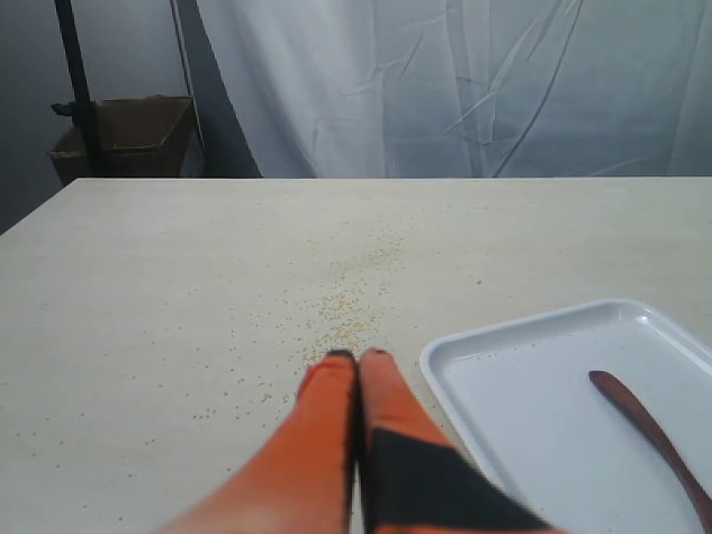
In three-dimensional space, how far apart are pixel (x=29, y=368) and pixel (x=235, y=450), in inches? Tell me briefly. That's roughly 7.7 inches.
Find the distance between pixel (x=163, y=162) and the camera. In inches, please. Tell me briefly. 35.8 inches from the camera.
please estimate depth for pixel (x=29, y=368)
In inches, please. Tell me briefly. The camera is 17.1 inches from pixel (x=29, y=368).
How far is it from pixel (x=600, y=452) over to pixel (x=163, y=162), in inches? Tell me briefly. Best guess: 30.9 inches.
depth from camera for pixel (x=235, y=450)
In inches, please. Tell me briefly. Pixel (x=235, y=450) sits about 14.1 inches away.
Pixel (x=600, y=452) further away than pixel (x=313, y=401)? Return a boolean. True
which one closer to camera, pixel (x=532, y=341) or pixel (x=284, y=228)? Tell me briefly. Pixel (x=532, y=341) is closer to the camera.
